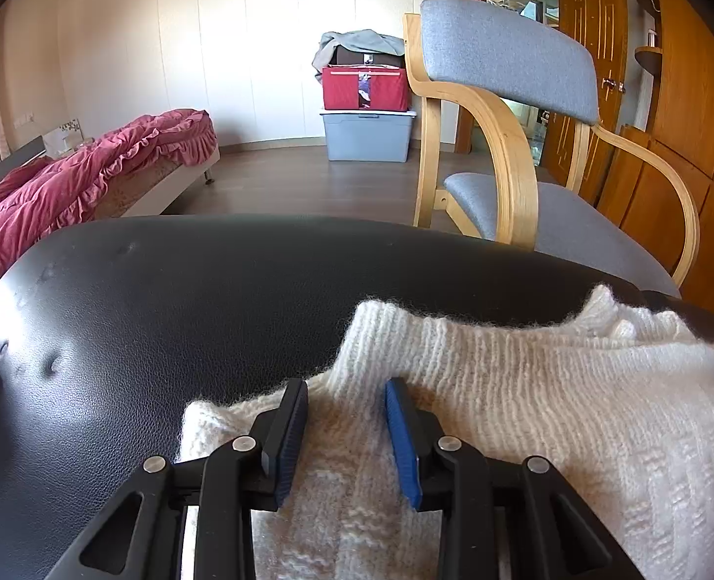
Question: What's the z-distance of the spot at <381, 81> from the camera? No need to be exact.
Answer: 134 centimetres

Question: How far would I have to move to get from the spot at <205, 298> to the spot at <262, 489> in a straight line? No need to be exact.
Answer: 14 centimetres

Question: camera to the spot at <185, 376> longer than camera to the spot at <519, 440>?
Answer: yes

Question: Which one is more distant from the lens: the spot at <446, 416> or the spot at <205, 298>?
Answer: the spot at <205, 298>

Question: Depth reading at the spot at <262, 489>? No need to be exact.
Answer: 6 centimetres

Question: From this vantage point, how far off is the spot at <441, 161>? No need to be exact.
Answer: 181 centimetres

Question: If I drew a straight line from the spot at <185, 376> to the spot at <519, 440>, how long would it be? No need to be exact.
Answer: 16 centimetres

